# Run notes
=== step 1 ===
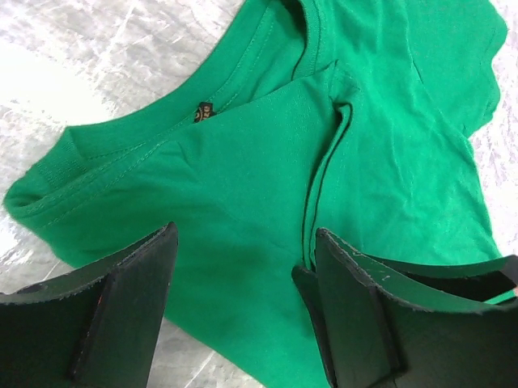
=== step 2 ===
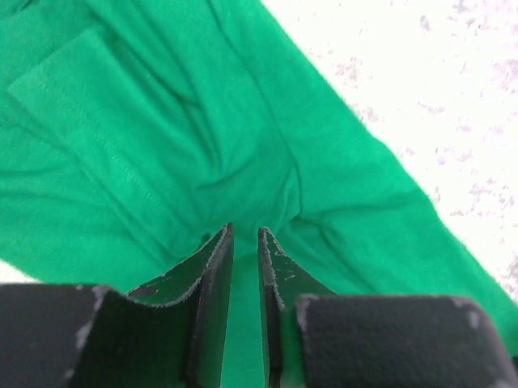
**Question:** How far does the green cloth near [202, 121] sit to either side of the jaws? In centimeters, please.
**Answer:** left 2.9cm

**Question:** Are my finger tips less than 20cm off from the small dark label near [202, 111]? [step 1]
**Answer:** yes

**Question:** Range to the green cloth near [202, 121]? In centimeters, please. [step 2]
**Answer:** 19.4cm

